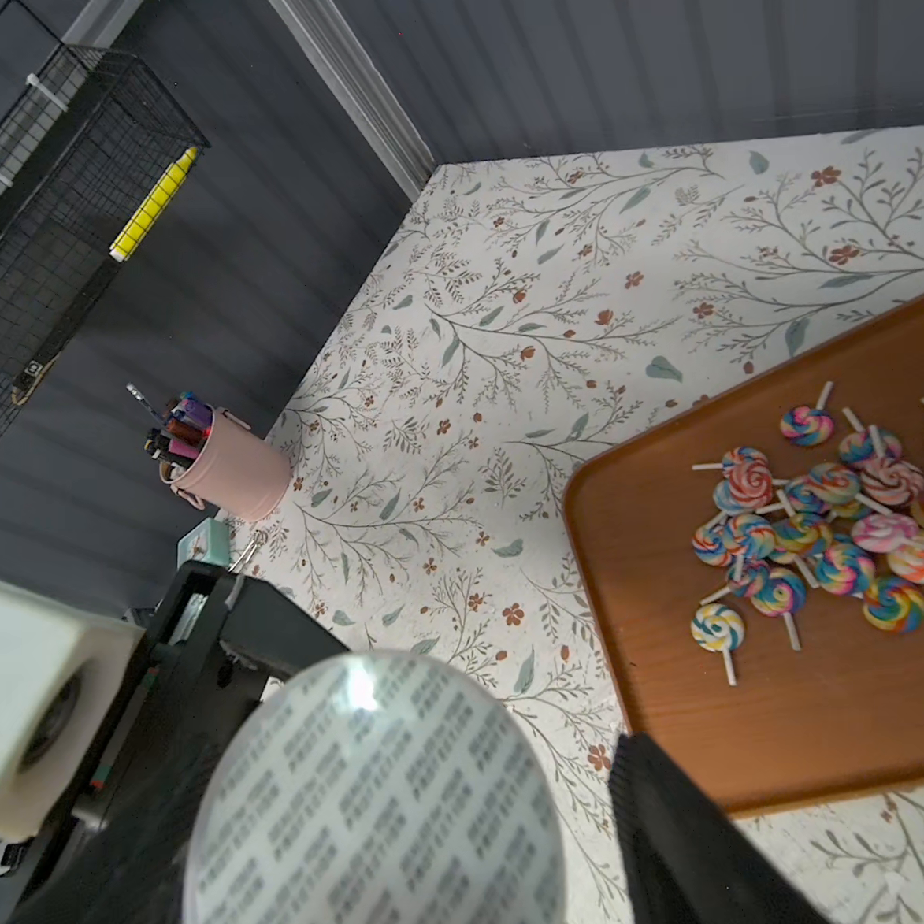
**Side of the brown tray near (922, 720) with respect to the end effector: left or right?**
right

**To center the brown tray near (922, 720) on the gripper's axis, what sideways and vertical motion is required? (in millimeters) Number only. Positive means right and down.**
[232, 124]

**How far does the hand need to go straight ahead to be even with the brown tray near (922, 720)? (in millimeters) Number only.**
112

